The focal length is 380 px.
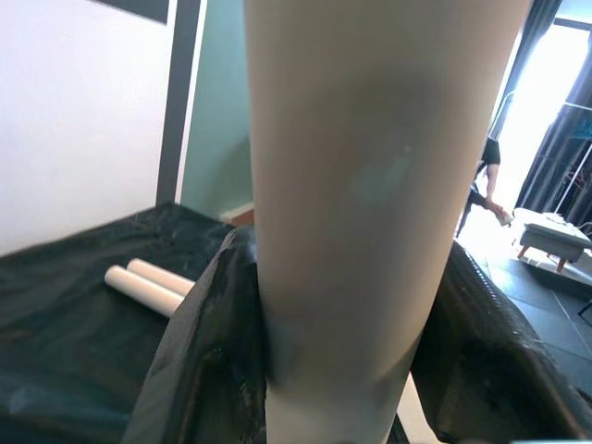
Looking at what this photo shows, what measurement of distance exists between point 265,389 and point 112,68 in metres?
0.73

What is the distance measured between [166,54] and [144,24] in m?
0.08

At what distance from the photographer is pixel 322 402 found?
0.07m

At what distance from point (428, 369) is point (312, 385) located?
0.02m

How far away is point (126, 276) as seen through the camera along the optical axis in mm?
547

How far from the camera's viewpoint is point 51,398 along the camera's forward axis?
0.36m

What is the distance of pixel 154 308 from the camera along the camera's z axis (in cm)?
51.1

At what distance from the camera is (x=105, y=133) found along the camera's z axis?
682mm

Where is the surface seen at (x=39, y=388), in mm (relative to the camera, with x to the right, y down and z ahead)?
(-255, 162, 362)

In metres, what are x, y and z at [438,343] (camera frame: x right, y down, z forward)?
(0.023, 0.020, 0.062)

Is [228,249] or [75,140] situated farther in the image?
[75,140]

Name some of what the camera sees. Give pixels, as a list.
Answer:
- leg (360,185)
- person (491,173)

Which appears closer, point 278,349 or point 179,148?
point 278,349

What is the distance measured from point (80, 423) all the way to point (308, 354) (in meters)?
0.38

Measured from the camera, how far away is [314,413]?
0.235ft

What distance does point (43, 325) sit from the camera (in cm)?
44.3

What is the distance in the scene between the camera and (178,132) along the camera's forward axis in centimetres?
88.9

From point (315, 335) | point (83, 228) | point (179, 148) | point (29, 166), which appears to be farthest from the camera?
point (179, 148)
